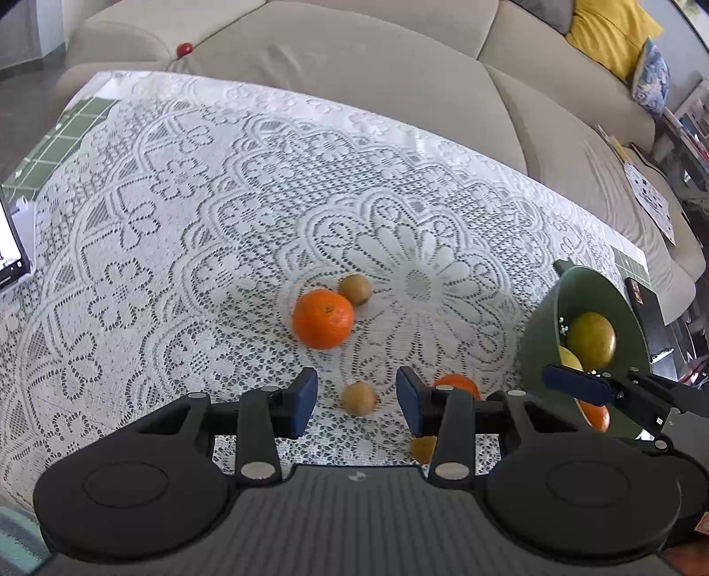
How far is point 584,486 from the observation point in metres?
0.05

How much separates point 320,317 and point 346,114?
13.32 inches

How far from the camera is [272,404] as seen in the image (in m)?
0.10

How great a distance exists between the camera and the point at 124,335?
217mm

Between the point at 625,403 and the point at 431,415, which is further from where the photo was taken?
the point at 625,403

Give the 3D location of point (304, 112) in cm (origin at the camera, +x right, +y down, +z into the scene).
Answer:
(-7.2, -25.3, 40.3)

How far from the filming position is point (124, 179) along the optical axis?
27.6 cm

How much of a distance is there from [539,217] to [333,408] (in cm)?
42.9

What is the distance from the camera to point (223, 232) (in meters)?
0.28

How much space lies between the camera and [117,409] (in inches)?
7.53

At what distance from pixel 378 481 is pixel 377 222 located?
1.007 feet

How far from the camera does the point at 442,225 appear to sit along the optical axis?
1.218 feet

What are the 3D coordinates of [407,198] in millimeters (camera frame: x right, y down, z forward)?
(60, -115, 374)

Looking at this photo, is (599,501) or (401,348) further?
(401,348)

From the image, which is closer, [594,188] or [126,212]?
[126,212]

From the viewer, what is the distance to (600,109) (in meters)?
0.90

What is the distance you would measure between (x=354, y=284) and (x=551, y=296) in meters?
0.18
